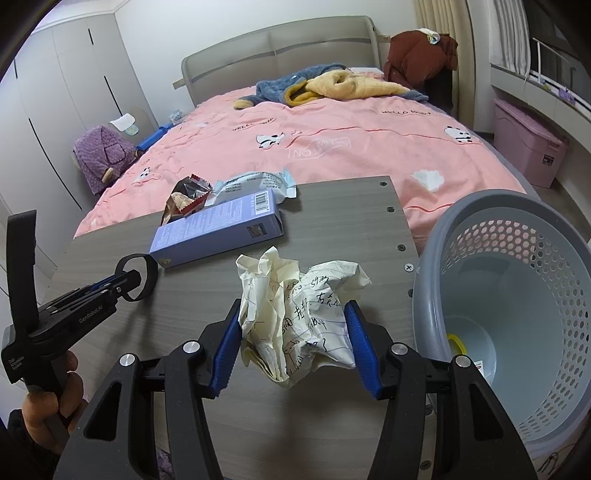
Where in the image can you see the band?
(150, 274)

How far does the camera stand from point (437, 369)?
0.06 meters

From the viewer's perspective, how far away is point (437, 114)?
604 millimetres

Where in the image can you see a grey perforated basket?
(517, 236)

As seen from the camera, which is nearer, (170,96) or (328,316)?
(328,316)

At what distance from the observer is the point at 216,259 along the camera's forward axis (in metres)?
0.23

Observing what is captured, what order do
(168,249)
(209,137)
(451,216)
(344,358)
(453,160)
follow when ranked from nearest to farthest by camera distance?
(344,358)
(451,216)
(168,249)
(453,160)
(209,137)

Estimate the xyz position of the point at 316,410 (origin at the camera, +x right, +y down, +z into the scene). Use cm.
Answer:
(1.4, 10.7, 12.1)

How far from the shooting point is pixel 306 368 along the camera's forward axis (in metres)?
0.10

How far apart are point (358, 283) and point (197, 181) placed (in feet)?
0.70

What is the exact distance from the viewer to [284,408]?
12.6 centimetres

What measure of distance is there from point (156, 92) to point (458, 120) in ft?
10.33

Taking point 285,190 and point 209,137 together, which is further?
point 209,137

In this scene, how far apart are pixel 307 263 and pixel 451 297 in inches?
9.56

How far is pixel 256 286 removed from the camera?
0.10 meters

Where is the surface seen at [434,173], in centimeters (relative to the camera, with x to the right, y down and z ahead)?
(26.7, -14.2, 36.0)

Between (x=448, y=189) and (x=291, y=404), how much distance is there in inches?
16.26

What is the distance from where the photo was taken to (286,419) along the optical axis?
0.395 ft

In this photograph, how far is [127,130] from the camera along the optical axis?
142.2cm
